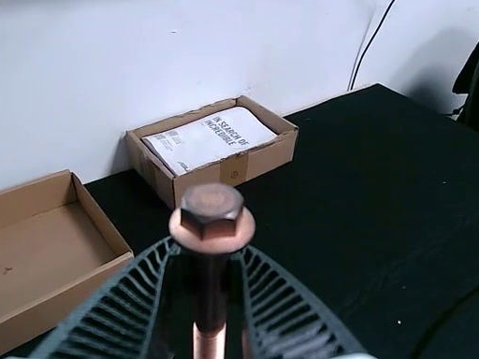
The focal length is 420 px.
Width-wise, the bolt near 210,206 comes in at 1.7 centimeters.
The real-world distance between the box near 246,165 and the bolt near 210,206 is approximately 39.6 centimeters.
